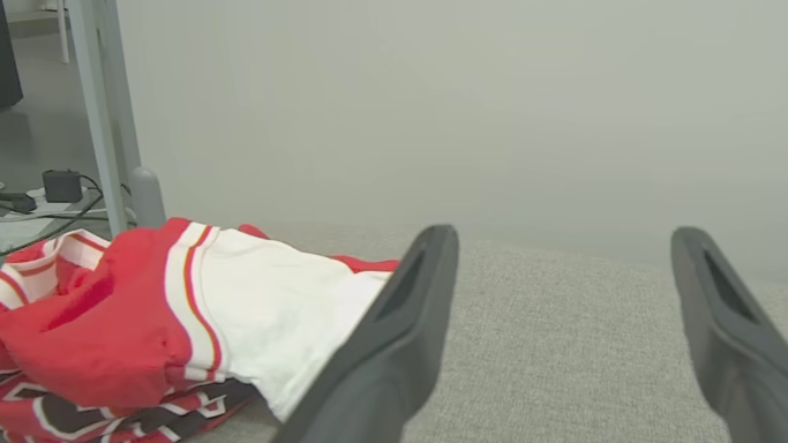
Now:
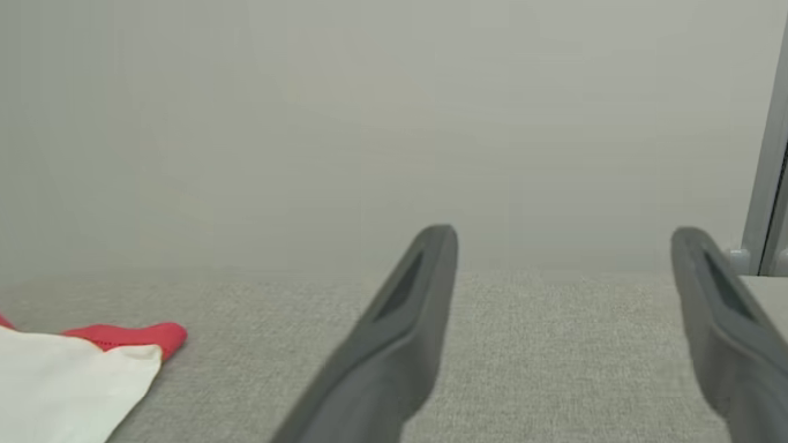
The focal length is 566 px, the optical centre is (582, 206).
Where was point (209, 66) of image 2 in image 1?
[388, 68]
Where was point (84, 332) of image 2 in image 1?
[340, 258]
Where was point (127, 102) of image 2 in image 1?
[318, 90]
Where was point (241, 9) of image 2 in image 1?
[422, 26]
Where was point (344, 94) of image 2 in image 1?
[493, 102]
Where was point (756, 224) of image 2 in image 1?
out of view
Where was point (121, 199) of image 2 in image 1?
[298, 168]
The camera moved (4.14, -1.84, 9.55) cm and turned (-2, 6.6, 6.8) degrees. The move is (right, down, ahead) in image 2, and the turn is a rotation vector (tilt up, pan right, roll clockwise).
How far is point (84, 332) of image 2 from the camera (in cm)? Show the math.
In image 1: (340, 258)
Lens distortion: too large to triangulate
Estimated depth ≈ 27.5 cm
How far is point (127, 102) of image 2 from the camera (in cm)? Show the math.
In image 1: (318, 90)
Lens distortion: too large to triangulate
Estimated depth ≈ 58.3 cm
